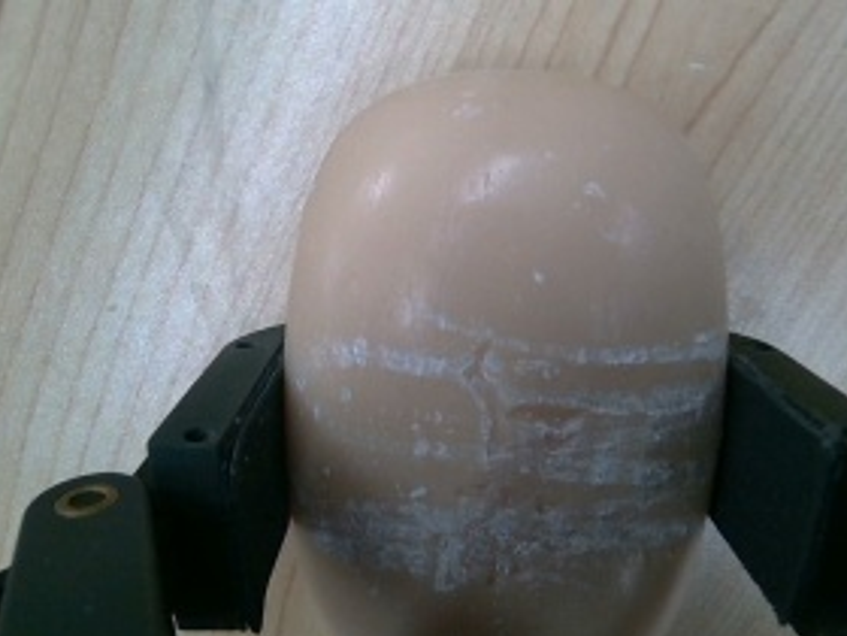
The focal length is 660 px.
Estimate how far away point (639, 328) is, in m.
0.068
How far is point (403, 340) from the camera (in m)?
0.068
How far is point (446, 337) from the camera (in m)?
0.068
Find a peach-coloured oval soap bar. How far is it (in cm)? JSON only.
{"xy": [503, 352], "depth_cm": 6.7}
